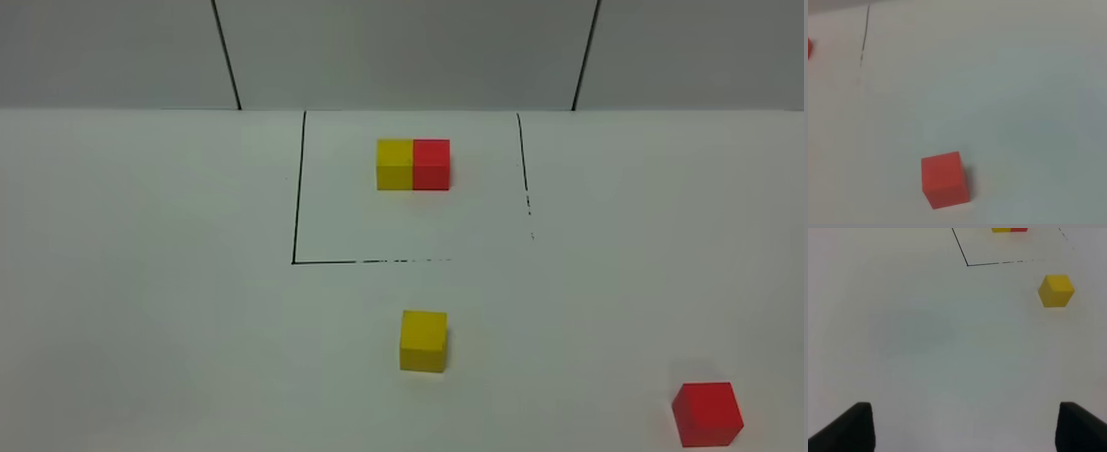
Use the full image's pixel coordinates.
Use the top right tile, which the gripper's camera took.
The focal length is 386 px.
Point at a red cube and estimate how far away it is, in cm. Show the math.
Location: (945, 179)
Edge pixels: (939, 155), (949, 206)
Apparent size = √((949 - 939)² + (206 - 155)²) = 52 px
True size ≈ 5.4 cm
Depth = focal length · true size / apparent size = 386 · 5.4 / 52 = 40.1 cm
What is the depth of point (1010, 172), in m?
0.42
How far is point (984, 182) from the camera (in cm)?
41.9
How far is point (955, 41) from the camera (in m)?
0.59
